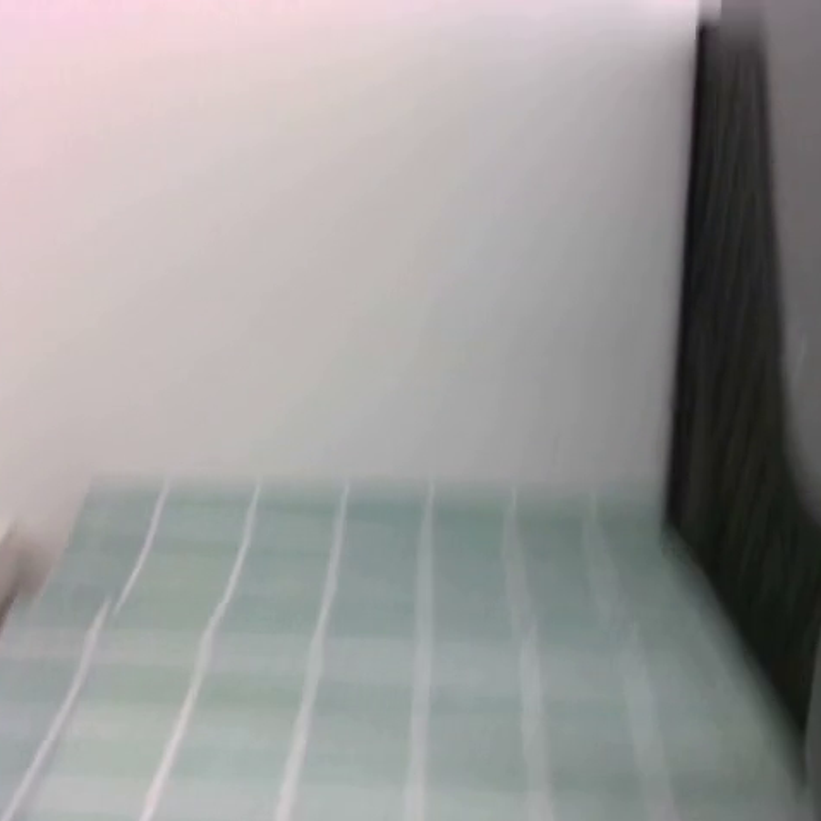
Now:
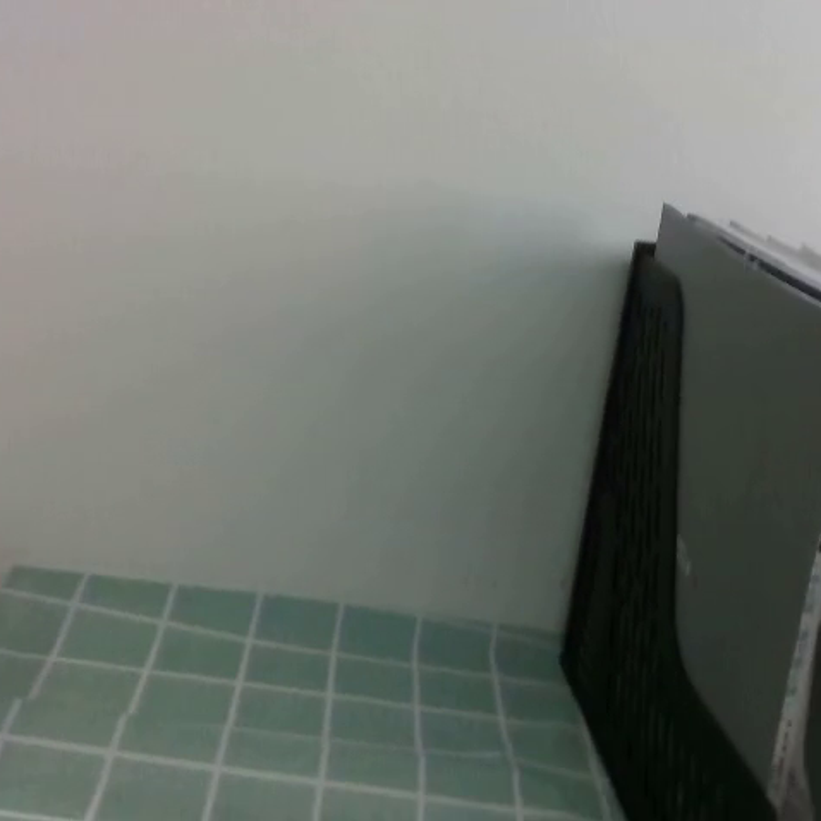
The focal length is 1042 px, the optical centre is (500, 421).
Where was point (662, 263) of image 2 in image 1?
[730, 37]
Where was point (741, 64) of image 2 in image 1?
out of view
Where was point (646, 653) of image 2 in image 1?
[761, 463]
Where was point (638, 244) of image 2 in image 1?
[701, 31]
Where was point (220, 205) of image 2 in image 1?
[244, 59]
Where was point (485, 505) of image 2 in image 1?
[567, 353]
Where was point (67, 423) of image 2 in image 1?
[127, 318]
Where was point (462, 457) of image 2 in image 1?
[536, 304]
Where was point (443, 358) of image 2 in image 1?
[502, 196]
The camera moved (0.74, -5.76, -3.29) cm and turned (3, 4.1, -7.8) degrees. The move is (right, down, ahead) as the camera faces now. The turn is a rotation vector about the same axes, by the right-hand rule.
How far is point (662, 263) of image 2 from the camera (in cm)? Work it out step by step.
Same point in image 1: (730, 37)
Lens distortion: small
Corrected for the turn = (730, 37) rotated by (-3, -4.1, 7.8) degrees = (694, 131)
Disparity in y = 131 - 263 = -132 px
Pixels from centre = 131 - 421 = -290 px
Depth = (focal length * move down - pixels from centre * move ahead) / disparity = (1042 * (-5.76) - (-290) * (-3.29)) / (-132) = (-6001.92 - 954.1) / (-132) = -6956.02 / (-132) = 52.7 cm
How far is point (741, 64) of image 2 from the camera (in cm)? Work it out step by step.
Same point in image 1: out of view, so can't triangulate
Estimated depth ≈ 57.5 cm
